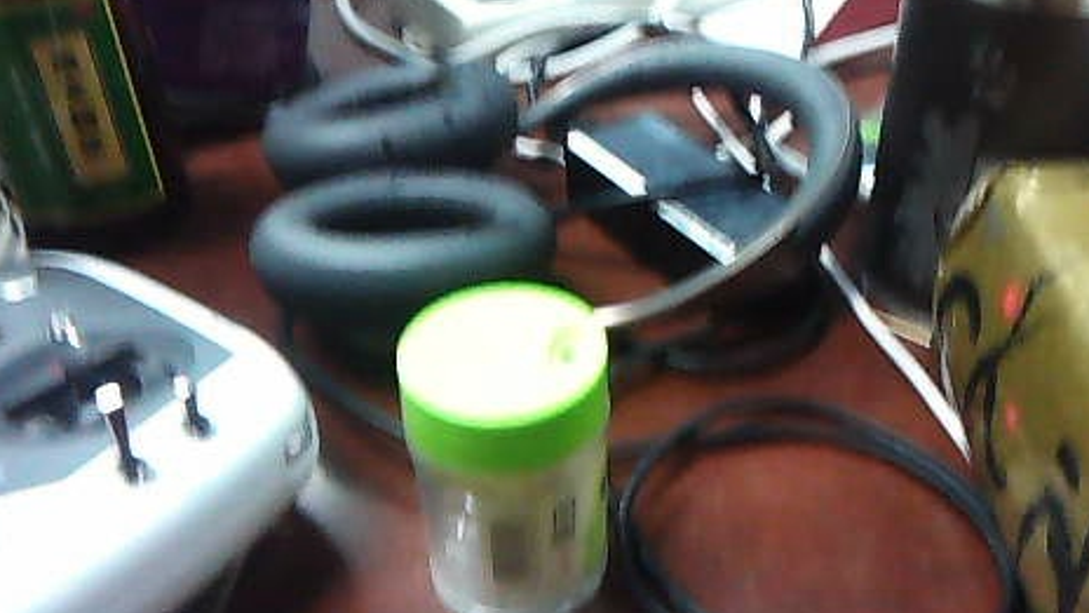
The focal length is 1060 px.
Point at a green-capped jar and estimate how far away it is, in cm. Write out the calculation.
Pixel: (498, 360)
Opposite edges: (415, 460), (605, 453)
Size in the image = sqrt((605 - 415)**2 + (460 - 453)**2) = 190 px
True size ~ 4.6 cm
Distance from the camera = focal length * true size / size in the image = 1060 * 4.6 / 190 = 25.7 cm
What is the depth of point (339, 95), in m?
0.432
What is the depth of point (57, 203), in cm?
39.5
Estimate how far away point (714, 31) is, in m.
0.601
